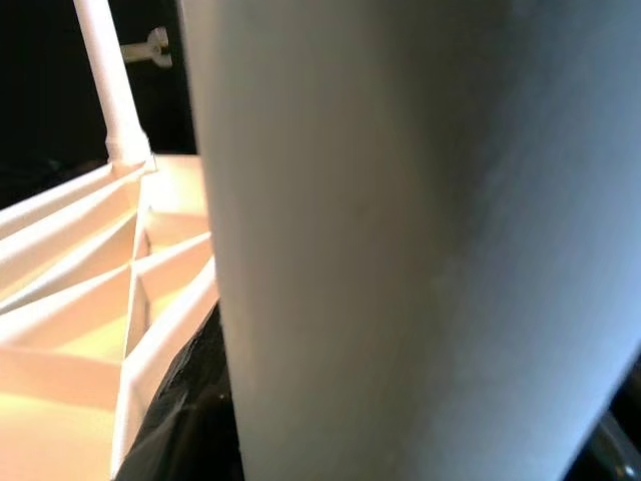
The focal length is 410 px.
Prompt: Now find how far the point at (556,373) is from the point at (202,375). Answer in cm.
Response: About 5.6 centimetres apart.

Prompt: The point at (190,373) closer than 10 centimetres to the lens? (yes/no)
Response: Yes.

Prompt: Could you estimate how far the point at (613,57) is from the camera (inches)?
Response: About 1.7 inches from the camera.

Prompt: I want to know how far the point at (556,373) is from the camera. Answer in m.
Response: 0.059 metres.

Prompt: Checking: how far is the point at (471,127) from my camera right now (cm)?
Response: I'd say 4.5 centimetres.

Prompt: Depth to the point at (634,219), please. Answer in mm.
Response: Approximately 51 millimetres.

